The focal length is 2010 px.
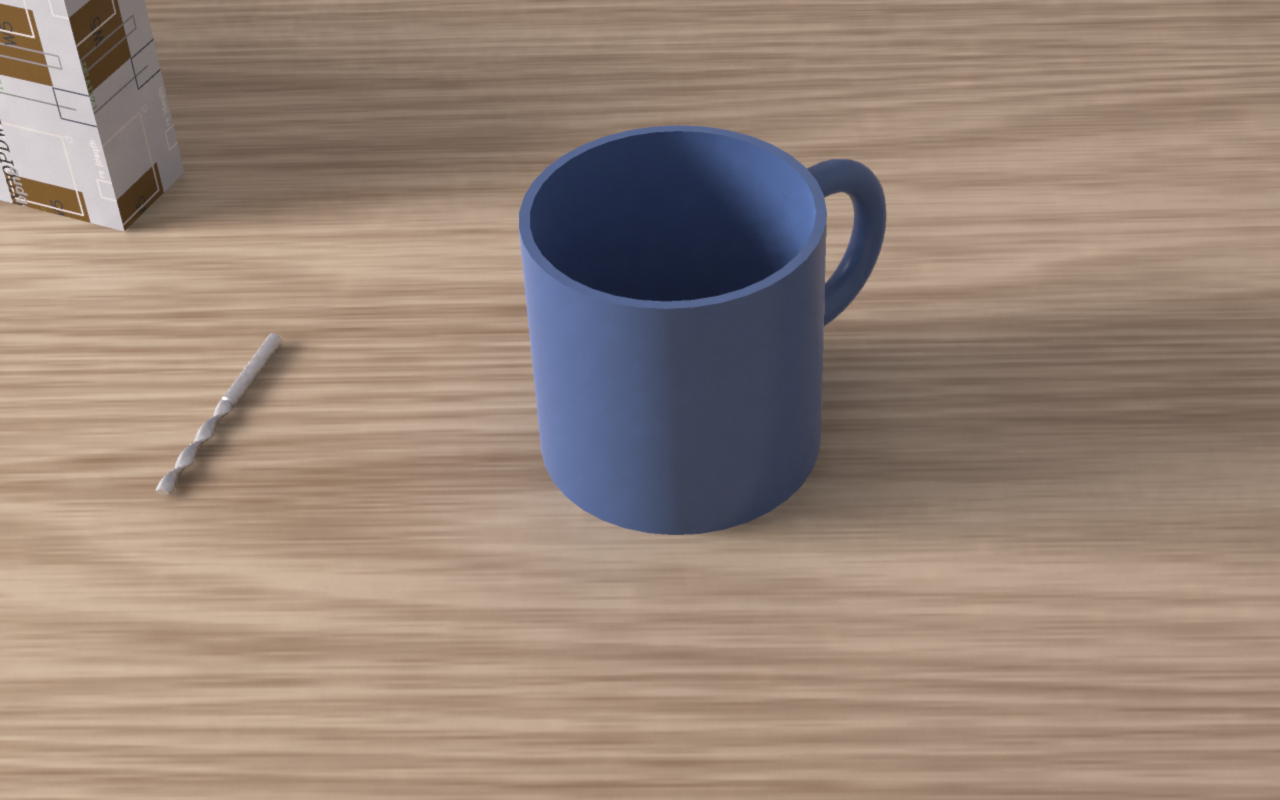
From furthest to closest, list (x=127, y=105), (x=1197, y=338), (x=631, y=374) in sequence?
(x=127, y=105) > (x=1197, y=338) > (x=631, y=374)

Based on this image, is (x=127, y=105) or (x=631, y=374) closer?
(x=631, y=374)

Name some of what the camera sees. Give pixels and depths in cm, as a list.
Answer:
- mug [687,371]: 53.4 cm

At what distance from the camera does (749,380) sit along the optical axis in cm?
54.2

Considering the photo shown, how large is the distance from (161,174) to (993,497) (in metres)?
0.316

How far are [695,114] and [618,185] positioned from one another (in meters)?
0.155

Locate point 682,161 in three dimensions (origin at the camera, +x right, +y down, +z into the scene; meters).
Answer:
(0.012, -0.070, 0.587)

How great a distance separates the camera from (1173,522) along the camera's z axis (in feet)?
1.872

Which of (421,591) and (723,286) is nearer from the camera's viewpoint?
(421,591)

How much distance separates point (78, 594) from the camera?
567 mm

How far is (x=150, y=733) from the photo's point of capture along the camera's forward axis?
1.733ft

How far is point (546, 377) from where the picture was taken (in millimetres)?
564

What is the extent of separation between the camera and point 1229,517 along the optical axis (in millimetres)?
571

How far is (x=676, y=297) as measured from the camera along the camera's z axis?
62.1 centimetres

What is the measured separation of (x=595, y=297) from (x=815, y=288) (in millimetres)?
63

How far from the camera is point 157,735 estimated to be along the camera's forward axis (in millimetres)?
528

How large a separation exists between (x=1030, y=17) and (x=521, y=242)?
1.019 feet

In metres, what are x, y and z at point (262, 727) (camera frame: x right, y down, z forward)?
(-0.099, 0.086, 0.528)
